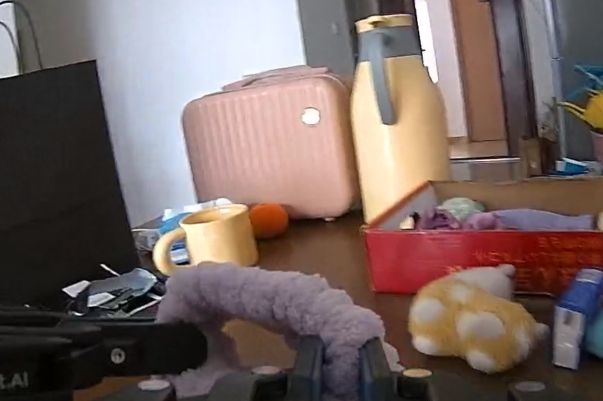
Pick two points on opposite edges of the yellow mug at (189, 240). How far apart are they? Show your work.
Actual size ≈ 13.3 cm
Edges: (155, 244), (253, 233)
Apparent size = √((253 - 155)² + (244 - 233)²) = 99 px
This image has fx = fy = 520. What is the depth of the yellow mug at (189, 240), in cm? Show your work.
Depth = focal length · actual size / apparent size = 520 · 13.3 / 99 = 69.9 cm
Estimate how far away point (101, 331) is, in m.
0.148
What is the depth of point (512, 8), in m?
4.449
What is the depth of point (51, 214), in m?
0.635
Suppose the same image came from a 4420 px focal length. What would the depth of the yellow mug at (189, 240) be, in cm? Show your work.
Depth = focal length · actual size / apparent size = 4420 · 13.3 / 99 = 593.8 cm
